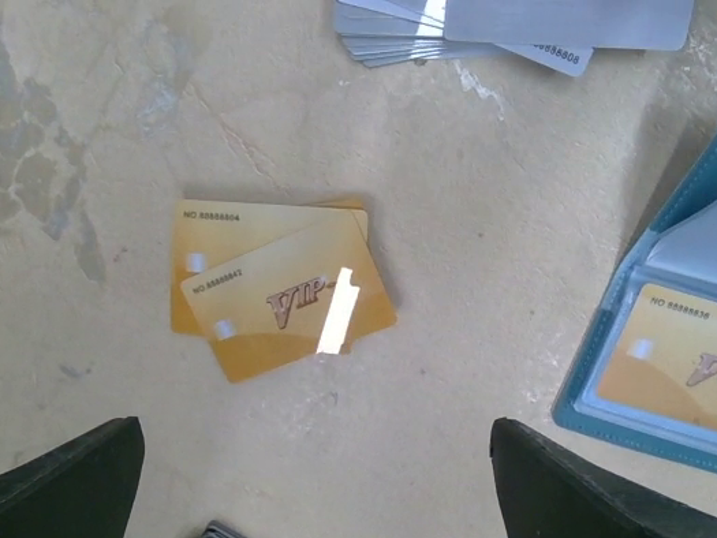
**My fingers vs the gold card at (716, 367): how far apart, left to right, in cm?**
Right: 16.5 centimetres.

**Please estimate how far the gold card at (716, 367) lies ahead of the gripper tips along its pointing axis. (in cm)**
7.2 centimetres.

